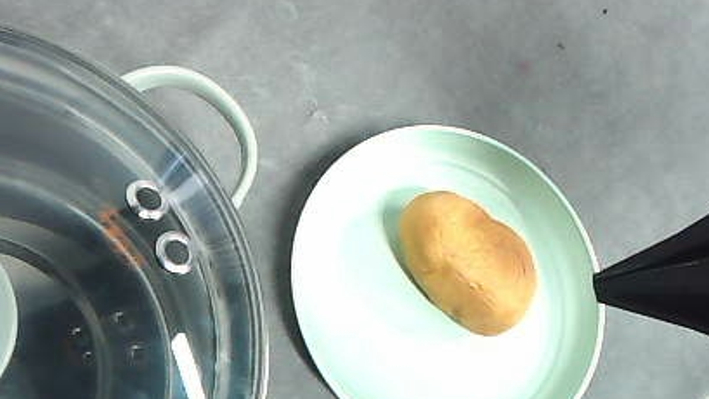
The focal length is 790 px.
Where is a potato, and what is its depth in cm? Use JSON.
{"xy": [470, 262], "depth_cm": 45.5}
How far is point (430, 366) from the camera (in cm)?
47.5
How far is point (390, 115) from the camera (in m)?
0.51
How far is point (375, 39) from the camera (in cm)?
52.0
